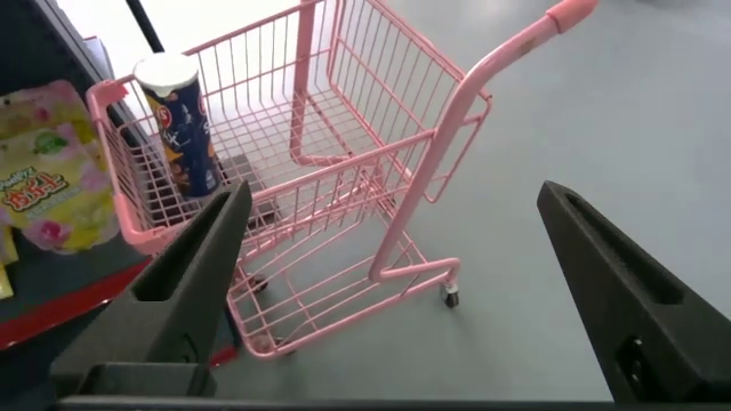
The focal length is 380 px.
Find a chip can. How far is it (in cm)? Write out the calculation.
Pixel: (183, 126)
Edge pixels: (159, 133), (206, 115)
Size in pixels = sqrt((206 - 159)^2 + (133 - 115)^2) = 50 px
Real size: about 6.2 cm
Distance from the camera = focal length * real size / size in pixels = 380 * 6.2 / 50 = 47.1 cm
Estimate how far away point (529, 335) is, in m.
1.113
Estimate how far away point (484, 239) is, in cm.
127.7
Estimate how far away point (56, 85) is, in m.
0.579
